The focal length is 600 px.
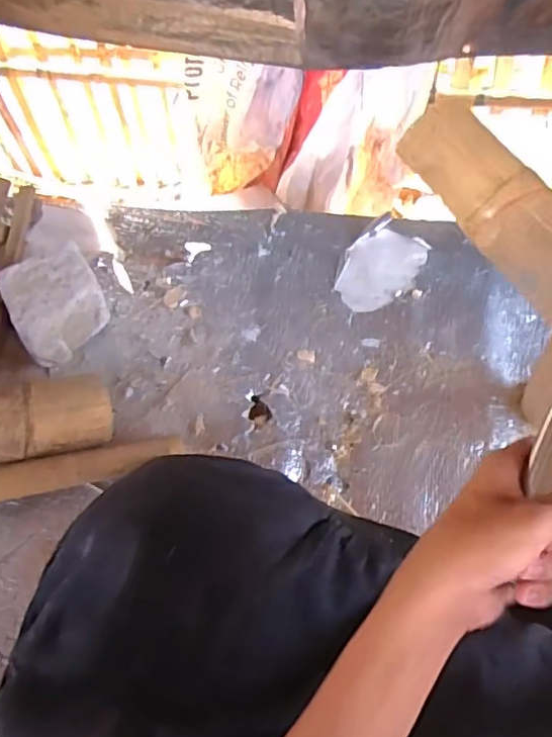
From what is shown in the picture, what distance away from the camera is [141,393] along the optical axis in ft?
2.496

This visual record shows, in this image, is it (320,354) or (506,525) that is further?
(320,354)

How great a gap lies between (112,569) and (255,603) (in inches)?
4.59

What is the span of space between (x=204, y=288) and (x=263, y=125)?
66.6cm

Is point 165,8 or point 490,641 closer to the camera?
point 490,641

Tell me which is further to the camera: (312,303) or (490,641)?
(312,303)

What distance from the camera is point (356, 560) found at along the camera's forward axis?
0.531 m

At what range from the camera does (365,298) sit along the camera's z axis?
0.826 m

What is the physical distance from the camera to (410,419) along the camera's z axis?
730 millimetres

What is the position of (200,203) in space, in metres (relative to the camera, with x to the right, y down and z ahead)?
(-0.187, -0.409, 1.479)

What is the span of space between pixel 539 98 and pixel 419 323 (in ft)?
2.796

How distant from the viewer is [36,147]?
1.797m

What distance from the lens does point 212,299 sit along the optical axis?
2.742ft

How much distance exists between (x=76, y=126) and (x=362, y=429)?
1.449 metres

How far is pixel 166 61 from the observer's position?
4.758ft

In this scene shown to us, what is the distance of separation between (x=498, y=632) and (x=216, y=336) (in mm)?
481

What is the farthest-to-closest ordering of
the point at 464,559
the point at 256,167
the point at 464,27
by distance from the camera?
the point at 256,167, the point at 464,27, the point at 464,559

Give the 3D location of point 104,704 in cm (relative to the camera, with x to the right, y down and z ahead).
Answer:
(-11.8, 23.0, 41.9)

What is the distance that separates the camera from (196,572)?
0.474 metres

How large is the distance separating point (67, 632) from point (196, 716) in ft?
0.396

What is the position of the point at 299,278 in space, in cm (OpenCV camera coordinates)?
(3.4, -12.8, 85.2)

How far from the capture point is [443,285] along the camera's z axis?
82.4cm

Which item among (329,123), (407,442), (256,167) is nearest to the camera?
(407,442)
